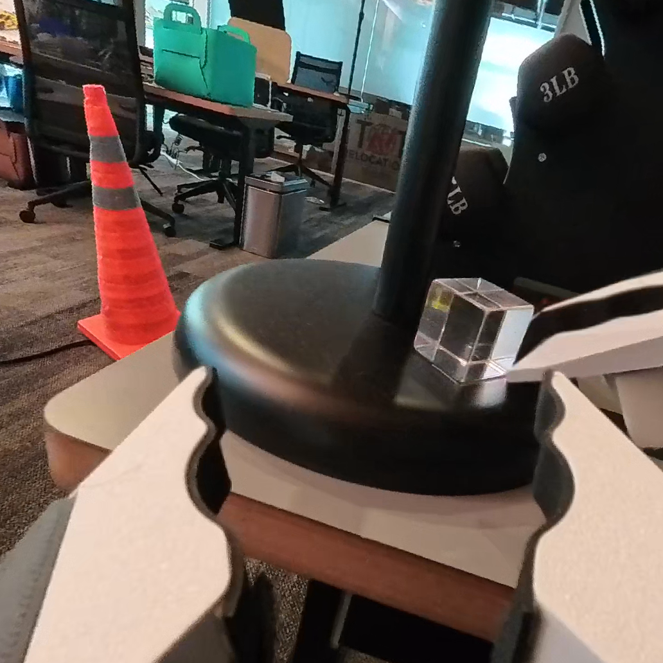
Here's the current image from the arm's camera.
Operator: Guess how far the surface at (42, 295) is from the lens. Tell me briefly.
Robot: Looking through the camera, the surface at (42, 295) is about 203.3 cm away.
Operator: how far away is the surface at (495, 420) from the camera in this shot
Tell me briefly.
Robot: Seen from the camera, the surface at (495, 420) lies at a depth of 22.9 cm.
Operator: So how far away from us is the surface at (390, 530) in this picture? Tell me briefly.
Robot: From the lens, the surface at (390, 530) is about 19.2 cm away.
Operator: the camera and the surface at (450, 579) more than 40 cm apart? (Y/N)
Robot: N
